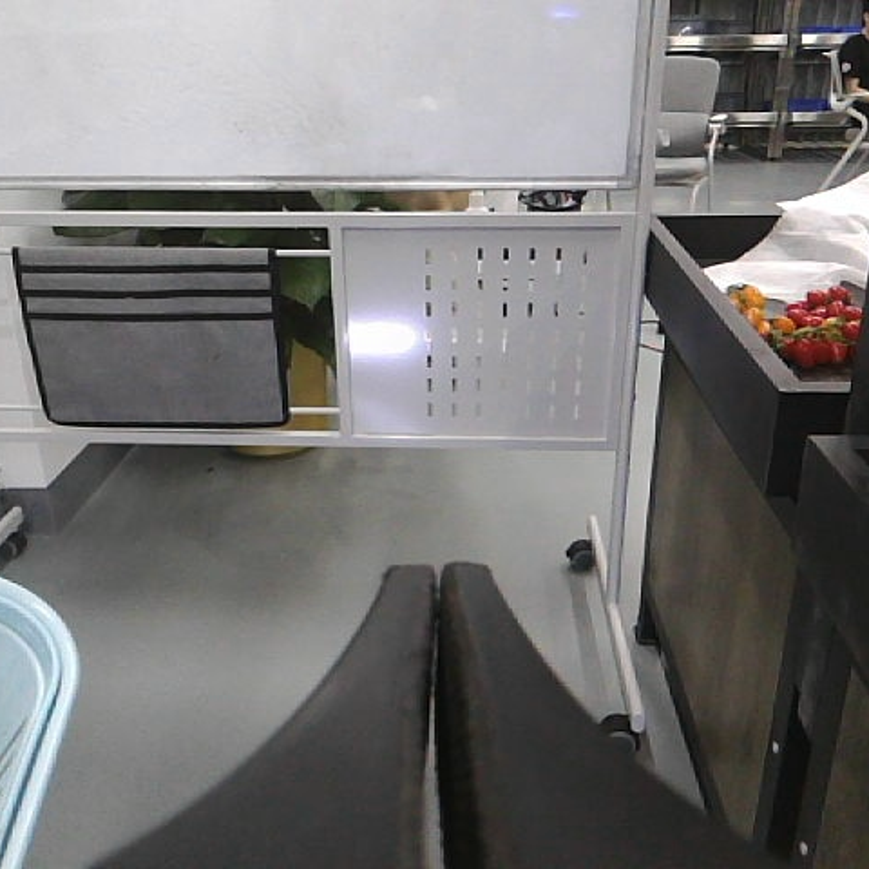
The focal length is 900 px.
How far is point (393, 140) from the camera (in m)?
1.269
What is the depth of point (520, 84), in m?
1.237
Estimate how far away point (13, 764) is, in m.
0.349
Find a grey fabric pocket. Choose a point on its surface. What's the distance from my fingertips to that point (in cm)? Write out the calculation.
Where the fingertips would meet: at (436, 631), depth: about 12.0 cm
Grey fabric pocket: at (147, 335), depth: about 140.4 cm
Ahead = object depth - fingertip depth = 140.4 - 12.0 = 128.4 cm
Right of the fingertips: about -45.0 cm
Down from the fingertips: about -14.3 cm
Total distance = sqrt(ahead^2 + right^2 + down^2) = sqrt(128.4^2 + (-45.0)^2 + (-14.3)^2) = 136.8 cm
